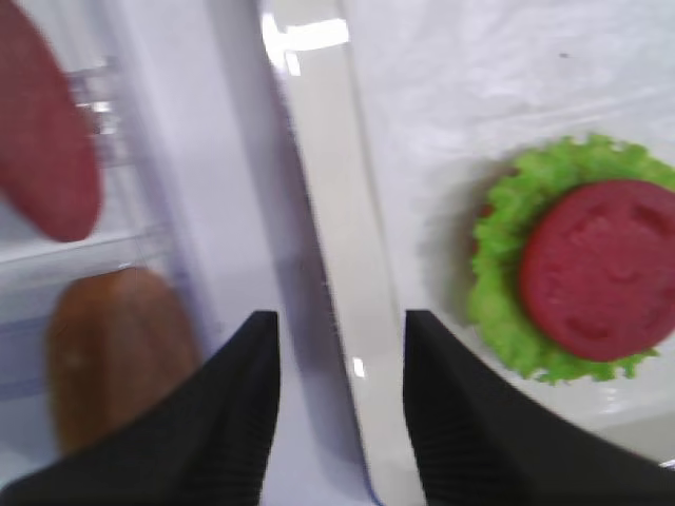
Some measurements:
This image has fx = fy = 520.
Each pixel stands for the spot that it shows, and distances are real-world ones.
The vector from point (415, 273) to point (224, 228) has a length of 9 cm.
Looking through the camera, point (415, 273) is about 25 cm away.
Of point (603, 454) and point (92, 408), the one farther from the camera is point (92, 408).
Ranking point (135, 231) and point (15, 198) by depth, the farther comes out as point (135, 231).
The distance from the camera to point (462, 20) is 22 cm.
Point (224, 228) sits 23 cm from the camera.
